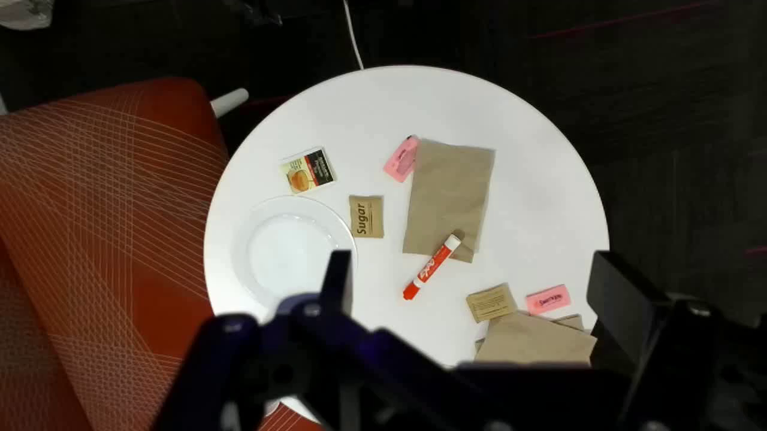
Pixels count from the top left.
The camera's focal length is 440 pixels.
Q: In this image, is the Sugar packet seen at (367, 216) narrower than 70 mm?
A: Yep.
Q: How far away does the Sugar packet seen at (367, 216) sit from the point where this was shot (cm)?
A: ~63.3 cm.
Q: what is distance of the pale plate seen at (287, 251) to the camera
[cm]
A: ~64.7 cm.
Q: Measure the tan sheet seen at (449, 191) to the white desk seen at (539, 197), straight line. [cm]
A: ~12.8 cm.
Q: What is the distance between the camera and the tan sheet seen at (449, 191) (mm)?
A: ~621 mm.
